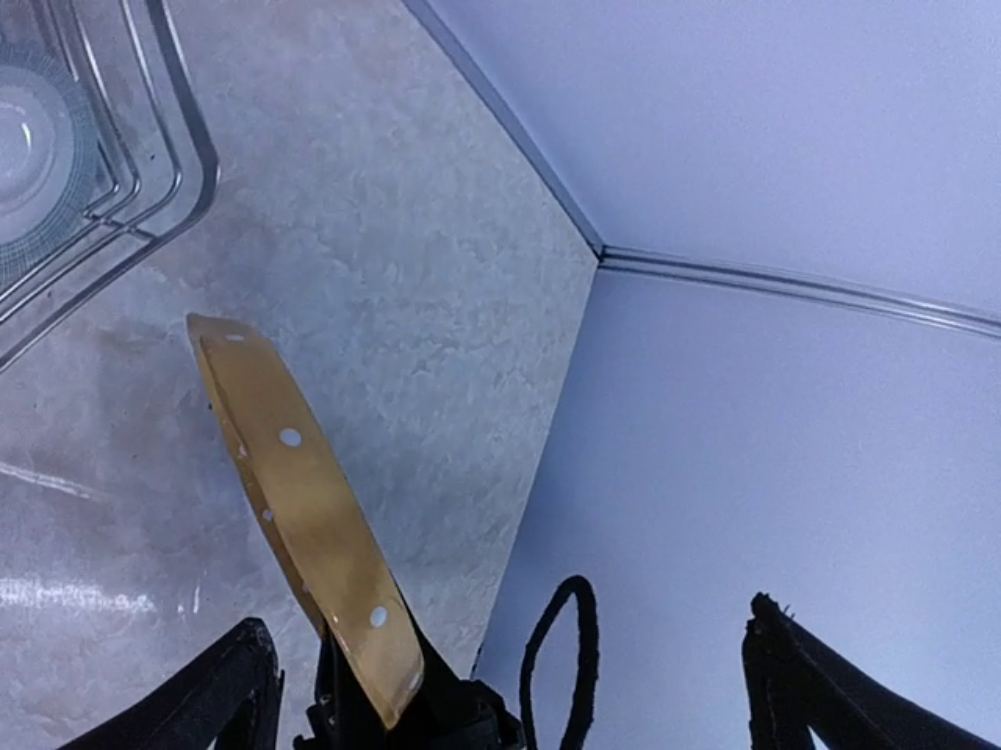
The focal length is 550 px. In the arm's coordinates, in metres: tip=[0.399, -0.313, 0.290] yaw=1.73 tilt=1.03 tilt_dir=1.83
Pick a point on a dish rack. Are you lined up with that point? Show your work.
Dish rack: pixel (158, 163)
Where the gripper would land if it went straight down: (57, 384)
Error right in the picture: about 0.084 m
Error up in the picture: about 0.105 m
Picture right, in the arm's axes = (cos(yaw), sin(yaw)) = (cos(1.73), sin(1.73)) = (-0.159, 0.987)
Picture up, in the arm's axes = (-sin(yaw), cos(yaw)) = (-0.987, -0.159)
Move = error right * picture right + error up * picture up = 0.084 * (-0.159, 0.987) + 0.105 * (-0.987, -0.159) = (-0.117, 0.066) m
New position = tip + move = (0.399, -0.313) + (-0.117, 0.066) = (0.282, -0.247) m
Distance to move = sqrt((-0.117)^2 + 0.066^2) = 0.134 m
Lined up (within 0.02 m)? 0.134 >= 0.02, so no
